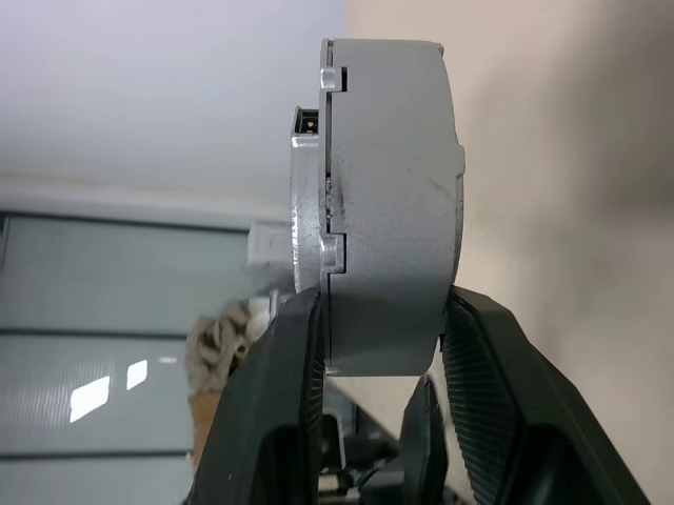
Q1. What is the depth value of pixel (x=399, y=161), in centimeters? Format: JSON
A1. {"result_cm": 8.5}

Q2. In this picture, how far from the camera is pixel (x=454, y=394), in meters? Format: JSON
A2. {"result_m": 0.086}

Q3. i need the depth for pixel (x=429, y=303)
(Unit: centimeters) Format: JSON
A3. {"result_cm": 8.7}

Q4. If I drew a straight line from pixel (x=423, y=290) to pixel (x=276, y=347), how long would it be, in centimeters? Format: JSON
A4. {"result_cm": 3.4}

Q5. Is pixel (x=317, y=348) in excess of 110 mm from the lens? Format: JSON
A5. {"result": false}

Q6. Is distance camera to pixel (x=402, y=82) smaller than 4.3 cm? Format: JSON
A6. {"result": false}

